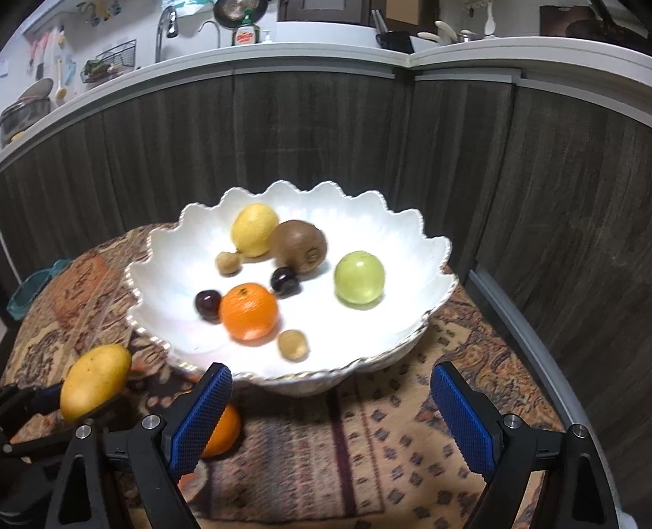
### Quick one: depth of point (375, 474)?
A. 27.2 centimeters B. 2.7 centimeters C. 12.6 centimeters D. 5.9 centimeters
C

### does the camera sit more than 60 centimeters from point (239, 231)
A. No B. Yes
A

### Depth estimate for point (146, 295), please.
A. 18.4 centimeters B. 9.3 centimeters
A

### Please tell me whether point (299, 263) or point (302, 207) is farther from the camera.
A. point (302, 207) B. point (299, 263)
A

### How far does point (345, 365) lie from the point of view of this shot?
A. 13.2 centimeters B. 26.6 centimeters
A

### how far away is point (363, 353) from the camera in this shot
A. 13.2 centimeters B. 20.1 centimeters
B

